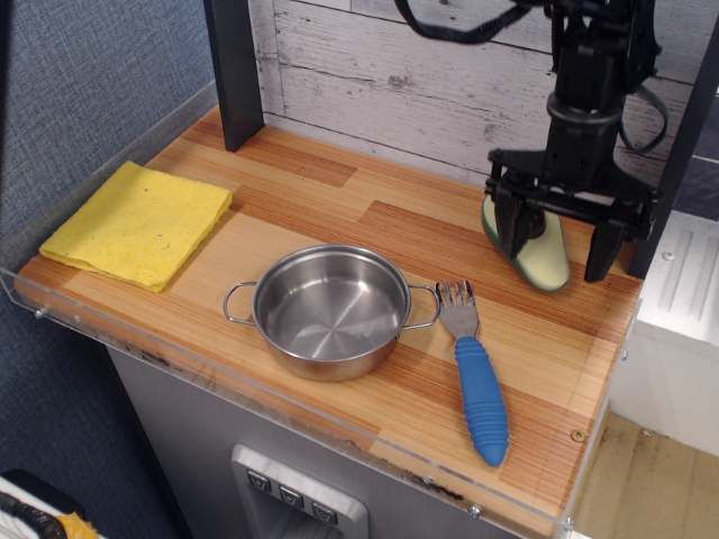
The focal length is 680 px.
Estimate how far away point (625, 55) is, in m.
0.34
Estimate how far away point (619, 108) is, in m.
0.37
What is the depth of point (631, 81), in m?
0.35
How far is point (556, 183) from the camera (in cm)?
39.7
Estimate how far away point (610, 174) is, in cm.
40.0
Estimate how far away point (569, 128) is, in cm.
37.5
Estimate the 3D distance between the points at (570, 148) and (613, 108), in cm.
3.1
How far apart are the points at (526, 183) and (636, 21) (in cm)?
12.6
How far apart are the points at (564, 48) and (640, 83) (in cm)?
4.7
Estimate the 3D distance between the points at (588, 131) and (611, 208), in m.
0.06
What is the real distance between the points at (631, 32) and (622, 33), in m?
0.04
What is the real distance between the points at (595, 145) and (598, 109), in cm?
2.2
